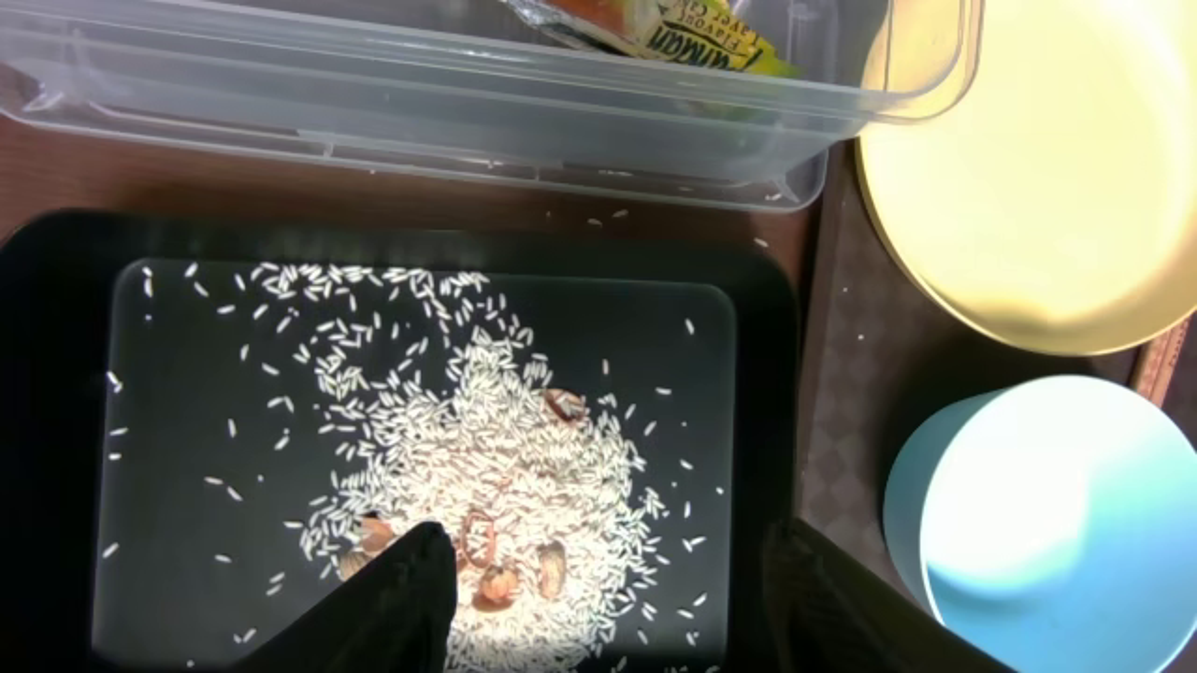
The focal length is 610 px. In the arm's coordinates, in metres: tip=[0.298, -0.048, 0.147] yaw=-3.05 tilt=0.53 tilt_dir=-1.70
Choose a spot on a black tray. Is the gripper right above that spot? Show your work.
Black tray: pixel (591, 311)
Spot straight below the gripper: (553, 442)
Error right in the image ≈ 0.015 m
Error up in the image ≈ 0.054 m
Image right, in the arm's axes = (cos(yaw), sin(yaw)) = (cos(-3.05), sin(-3.05)) = (-0.996, -0.091)
Image up, in the arm's axes = (-sin(yaw), cos(yaw)) = (0.091, -0.996)
Move = error right × image right + error up × image up = 0.015 × (-0.996, -0.091) + 0.054 × (0.091, -0.996) = (-0.010, -0.055) m
Target = tip + move = (0.298, -0.048) + (-0.010, -0.055) = (0.288, -0.103) m
Length of the move = √((-0.010)² + (-0.055)²) = 0.056 m
Lined up (within 0.02 m)? 0.056 ≥ 0.02, so no
